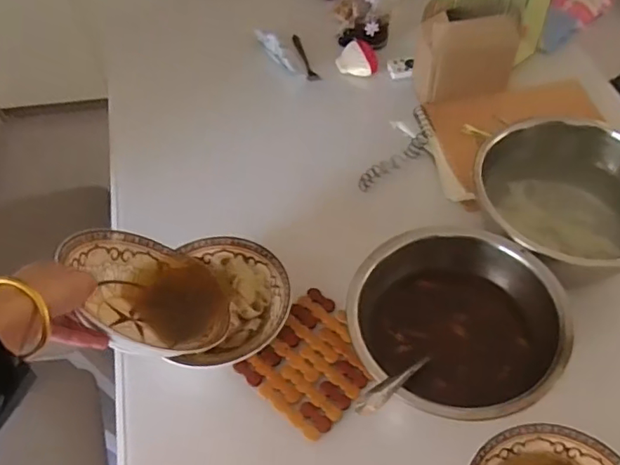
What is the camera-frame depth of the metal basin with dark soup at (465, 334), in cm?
59.4
